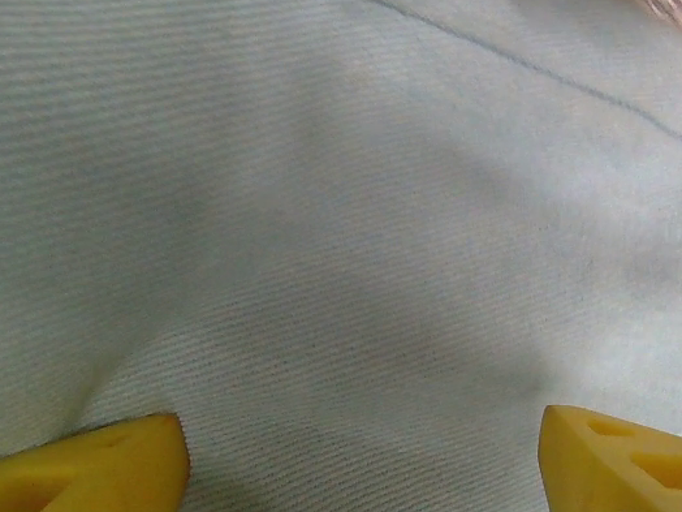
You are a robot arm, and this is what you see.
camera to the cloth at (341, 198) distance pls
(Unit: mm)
97 mm.

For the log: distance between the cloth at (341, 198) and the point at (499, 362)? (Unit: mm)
48 mm.

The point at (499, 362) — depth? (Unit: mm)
107 mm.

